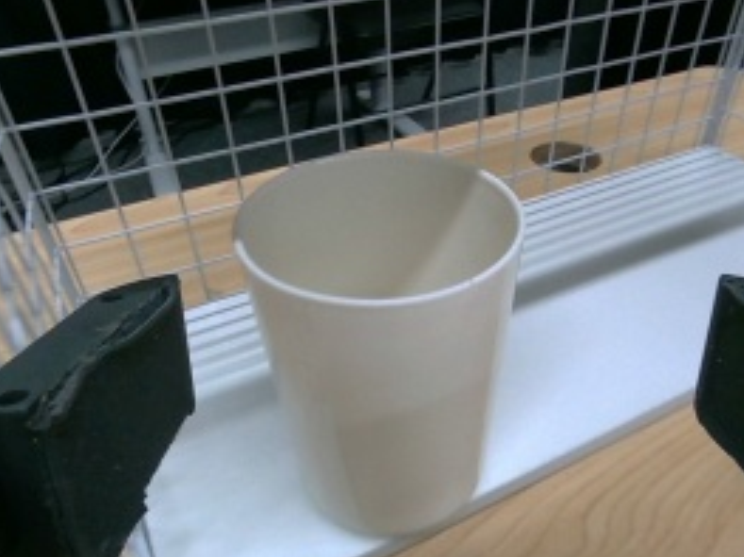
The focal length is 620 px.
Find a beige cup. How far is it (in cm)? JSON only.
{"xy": [380, 335], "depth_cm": 14.0}
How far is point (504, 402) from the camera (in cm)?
24.8
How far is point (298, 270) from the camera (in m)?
0.186
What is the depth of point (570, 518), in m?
0.221
